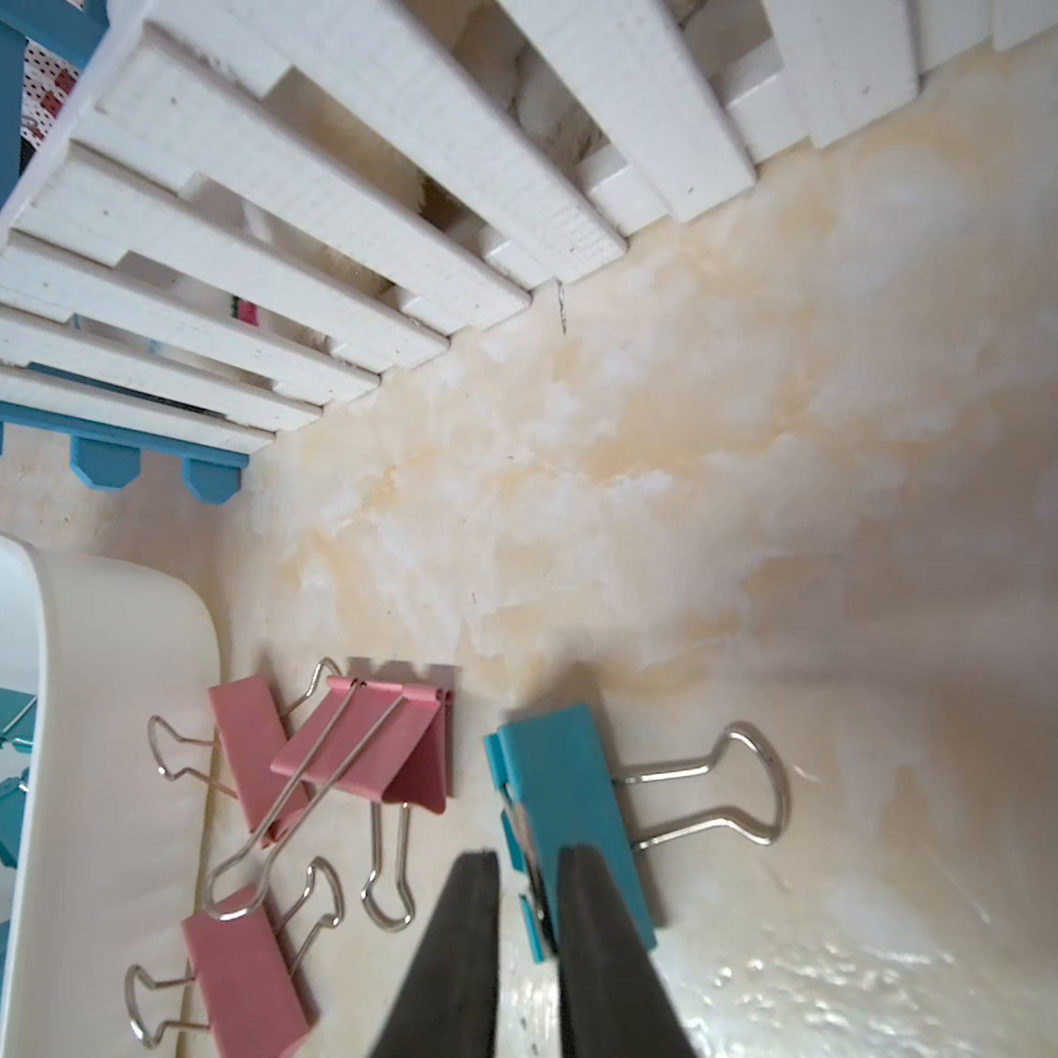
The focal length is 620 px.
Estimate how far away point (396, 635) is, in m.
0.198
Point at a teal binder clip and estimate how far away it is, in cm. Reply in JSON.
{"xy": [553, 779], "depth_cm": 13.7}
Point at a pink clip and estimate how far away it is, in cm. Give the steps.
Location: (399, 768)
Endpoints: (356, 795), (377, 682)
Size in the image = √((377 - 356)² + (795 - 682)²) = 115 px
Actual size ≈ 3.4 cm
Distance = focal length × actual size / size in the image = 620 × 3.4 / 115 = 18.3 cm
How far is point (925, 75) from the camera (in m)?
0.121
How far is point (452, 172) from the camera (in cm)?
12.7
